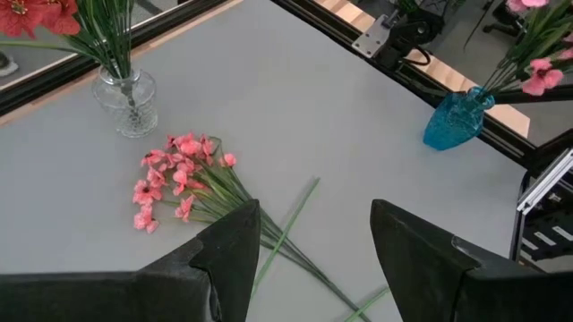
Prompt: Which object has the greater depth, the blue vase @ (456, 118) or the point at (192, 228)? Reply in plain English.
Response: That's the blue vase @ (456, 118).

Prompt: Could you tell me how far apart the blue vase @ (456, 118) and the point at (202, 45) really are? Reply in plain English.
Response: Close to 47.5 cm.

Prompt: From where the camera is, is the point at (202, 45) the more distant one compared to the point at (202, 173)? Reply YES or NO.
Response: YES

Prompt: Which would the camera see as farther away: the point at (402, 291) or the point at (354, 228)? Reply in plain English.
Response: The point at (354, 228) is further away.

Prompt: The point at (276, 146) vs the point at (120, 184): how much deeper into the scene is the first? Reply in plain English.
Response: 8.9 cm, approximately.

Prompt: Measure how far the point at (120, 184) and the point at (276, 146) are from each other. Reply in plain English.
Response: Just about 22.8 cm.

